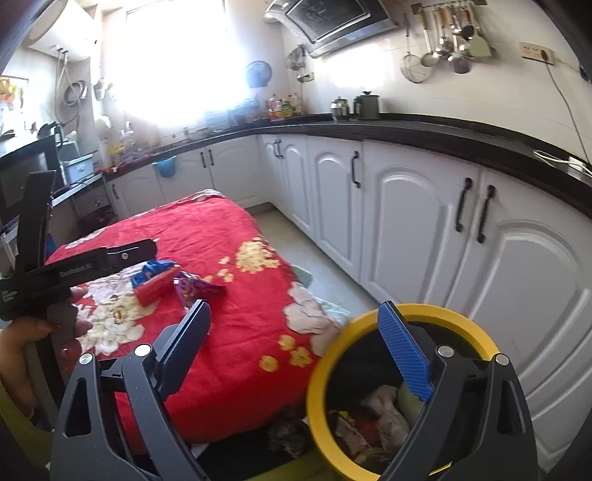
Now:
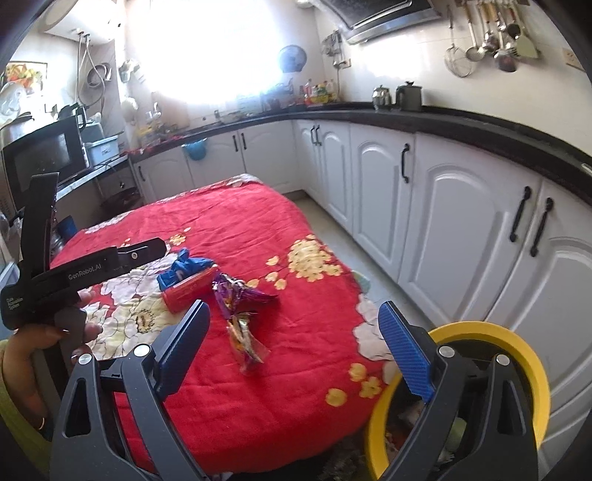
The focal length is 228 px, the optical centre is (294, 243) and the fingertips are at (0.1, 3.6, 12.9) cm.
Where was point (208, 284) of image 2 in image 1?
[171, 280]
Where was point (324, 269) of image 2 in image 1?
[264, 263]
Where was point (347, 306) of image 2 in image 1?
[280, 291]
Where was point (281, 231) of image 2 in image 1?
[233, 236]
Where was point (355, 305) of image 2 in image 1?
[287, 290]
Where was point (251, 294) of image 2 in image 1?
[203, 284]
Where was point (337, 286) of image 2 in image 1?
[273, 276]
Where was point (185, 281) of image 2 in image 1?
[153, 279]
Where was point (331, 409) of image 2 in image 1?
[265, 373]
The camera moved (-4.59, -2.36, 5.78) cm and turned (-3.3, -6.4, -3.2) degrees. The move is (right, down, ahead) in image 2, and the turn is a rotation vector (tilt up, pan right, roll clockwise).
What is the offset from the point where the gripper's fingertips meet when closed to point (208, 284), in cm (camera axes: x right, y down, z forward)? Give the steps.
In image 1: (171, 280)
Lens distortion: too large to triangulate
Estimated depth ≈ 28.2 cm
Right of the camera ≈ -11.3 cm
Down from the camera ≈ 5.5 cm
Offset = (right, down, depth) - fingertips = (-11.3, 5.5, 28.2) - (0.1, 3.6, 12.9) = (-11.4, 1.9, 15.3) cm
Between the fingers? no
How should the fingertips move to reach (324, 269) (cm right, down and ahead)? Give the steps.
In image 1: (264, 263)
Lens distortion: small
With the camera's turn undone = (264, 263) rotated by (3.3, 6.4, 3.2) degrees = (289, 249)
Shift in x = 289 - 324 = -35 px
Pixels from centre = 289 - 294 = -5 px
Depth = (focal length · move right - pixels from centre · move ahead) / shift = (228 · (-4.59) - (-5) · 5.78) / (-35) = (-1046.52 - (-28.9)) / (-35) = -1017.62 / (-35) = 29.1 cm
Right of the camera = (x - centre x) · depth / focal length = (324 - 294) · 29.1 / 228 = 3.8 cm
Down from the camera = (y - centre y) · depth / focal length = (269 - 243) · 29.1 / 228 = 3.3 cm
Offset = (right, down, depth) - fingertips = (3.8, 3.3, 29.1) - (0.1, 3.6, 12.9) = (3.7, -0.3, 16.2) cm
Between the fingers? no
